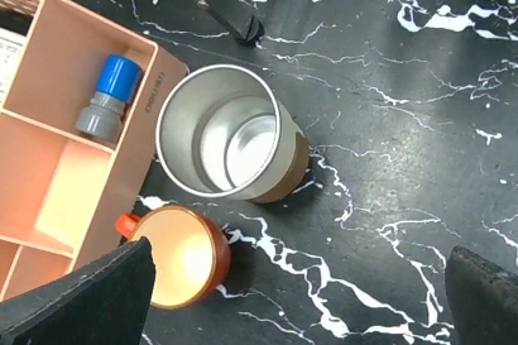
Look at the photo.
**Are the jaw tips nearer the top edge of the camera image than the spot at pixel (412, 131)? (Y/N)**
N.

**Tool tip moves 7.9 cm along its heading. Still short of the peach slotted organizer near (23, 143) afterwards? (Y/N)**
Y.

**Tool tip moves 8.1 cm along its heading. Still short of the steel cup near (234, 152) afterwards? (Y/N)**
Y.

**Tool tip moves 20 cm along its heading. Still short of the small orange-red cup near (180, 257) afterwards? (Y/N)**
N.

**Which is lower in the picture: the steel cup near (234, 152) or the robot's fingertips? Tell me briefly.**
In the picture, the robot's fingertips appear lower than the steel cup near (234, 152).

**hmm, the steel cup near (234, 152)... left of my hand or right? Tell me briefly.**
The steel cup near (234, 152) is positioned to the gripper's left.

